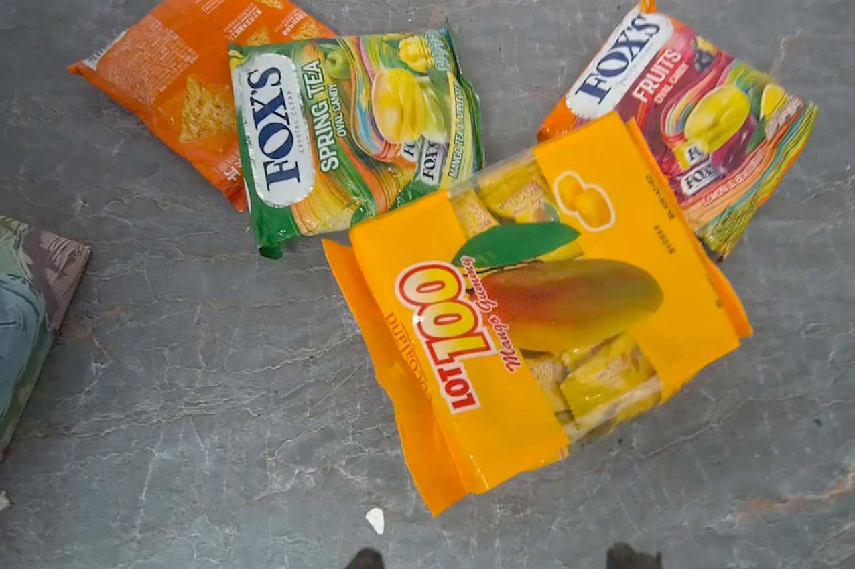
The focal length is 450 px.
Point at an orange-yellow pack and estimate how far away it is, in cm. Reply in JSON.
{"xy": [544, 304], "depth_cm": 21.5}
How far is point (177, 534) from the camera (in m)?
0.23
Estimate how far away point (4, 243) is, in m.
0.22
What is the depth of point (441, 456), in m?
0.20
